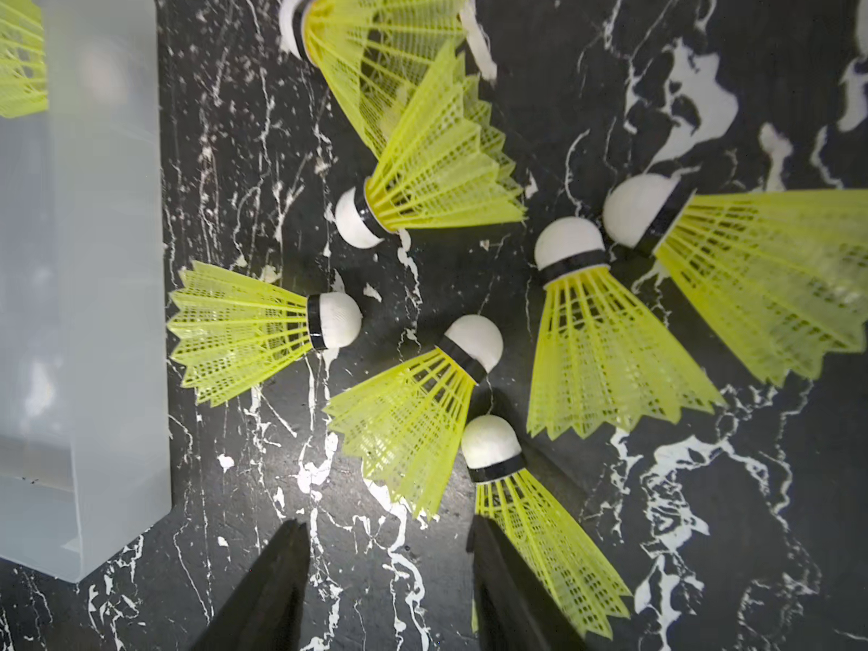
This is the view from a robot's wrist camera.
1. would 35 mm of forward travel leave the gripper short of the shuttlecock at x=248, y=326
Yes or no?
yes
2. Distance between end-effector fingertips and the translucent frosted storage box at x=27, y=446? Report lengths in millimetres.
about 312 mm
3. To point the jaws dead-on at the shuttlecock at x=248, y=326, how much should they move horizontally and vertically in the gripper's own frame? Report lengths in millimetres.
65 mm to the left and 16 mm up
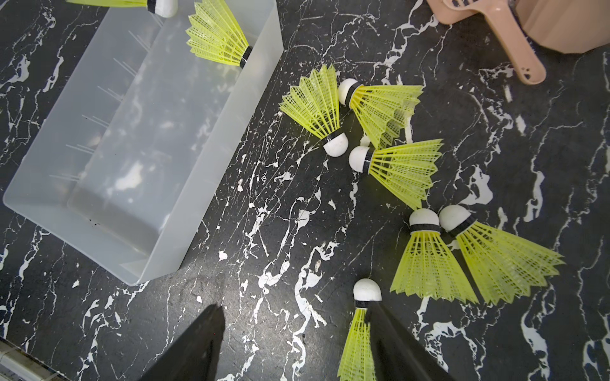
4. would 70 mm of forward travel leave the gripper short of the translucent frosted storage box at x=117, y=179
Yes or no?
yes
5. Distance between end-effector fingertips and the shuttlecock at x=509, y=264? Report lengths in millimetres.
about 191 mm
